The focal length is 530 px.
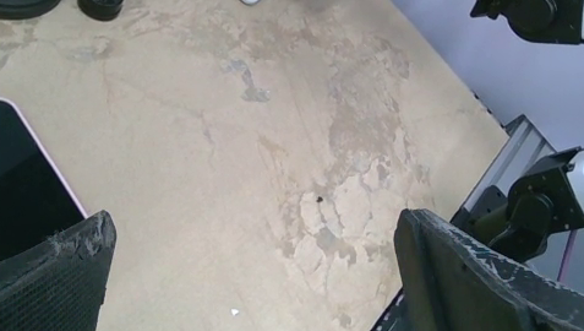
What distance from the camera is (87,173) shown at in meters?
0.419

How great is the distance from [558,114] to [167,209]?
618 mm

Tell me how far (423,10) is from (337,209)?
0.440m

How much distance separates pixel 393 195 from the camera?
0.590 meters

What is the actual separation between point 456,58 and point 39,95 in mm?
632

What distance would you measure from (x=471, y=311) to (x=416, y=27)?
0.800m

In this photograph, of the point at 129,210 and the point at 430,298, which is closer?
the point at 430,298

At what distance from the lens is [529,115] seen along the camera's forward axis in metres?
0.810

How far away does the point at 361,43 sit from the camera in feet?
2.292

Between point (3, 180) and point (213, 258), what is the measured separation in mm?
169

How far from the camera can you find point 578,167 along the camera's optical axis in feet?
1.590

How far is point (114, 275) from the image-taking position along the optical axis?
39.3 cm

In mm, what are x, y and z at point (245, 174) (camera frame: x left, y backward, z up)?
(44, -497, -8)

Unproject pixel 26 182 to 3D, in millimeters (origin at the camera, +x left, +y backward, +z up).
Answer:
(191, -378, -12)

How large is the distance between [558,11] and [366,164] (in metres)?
0.247

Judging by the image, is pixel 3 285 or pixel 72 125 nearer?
pixel 3 285

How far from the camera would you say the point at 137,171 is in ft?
1.451

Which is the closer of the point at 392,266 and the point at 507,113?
the point at 392,266

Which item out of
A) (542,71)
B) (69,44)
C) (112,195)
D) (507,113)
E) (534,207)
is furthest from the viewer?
(507,113)

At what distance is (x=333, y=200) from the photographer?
54.0 cm

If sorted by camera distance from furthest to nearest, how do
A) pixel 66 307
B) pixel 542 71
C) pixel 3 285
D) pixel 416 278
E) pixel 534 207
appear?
pixel 542 71 → pixel 534 207 → pixel 416 278 → pixel 66 307 → pixel 3 285

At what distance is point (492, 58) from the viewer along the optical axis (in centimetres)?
79.7

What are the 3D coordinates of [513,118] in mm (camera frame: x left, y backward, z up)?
(-350, -824, 75)
